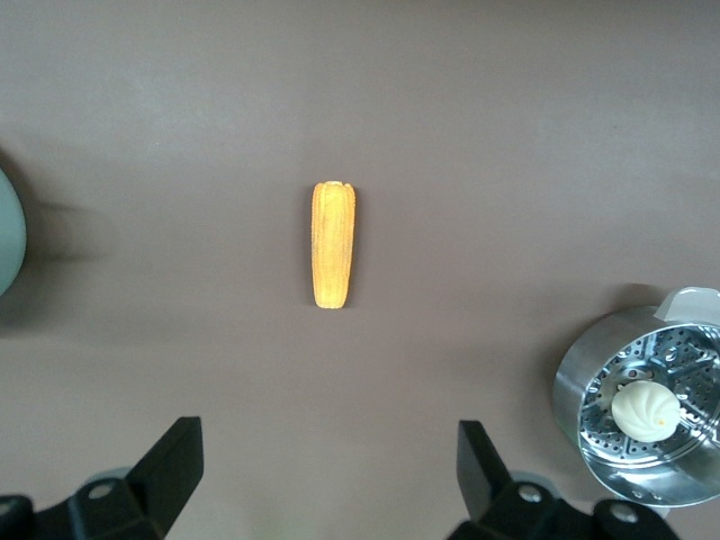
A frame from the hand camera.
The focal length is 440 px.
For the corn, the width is 5 cm.
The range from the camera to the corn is 50 cm.
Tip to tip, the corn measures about 15 cm.
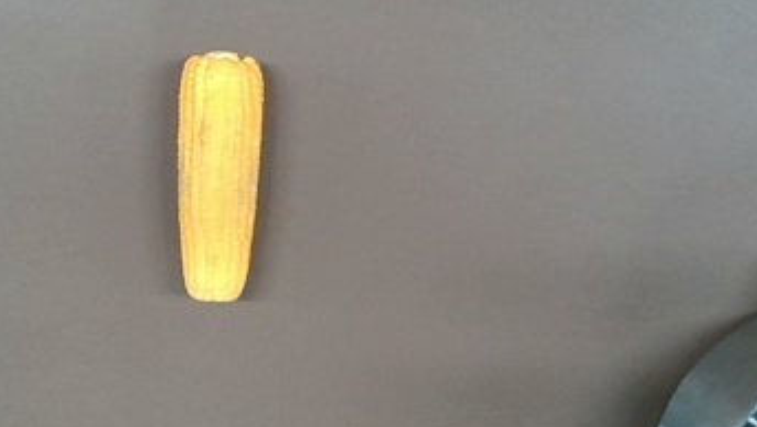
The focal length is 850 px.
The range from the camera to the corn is 50 cm.
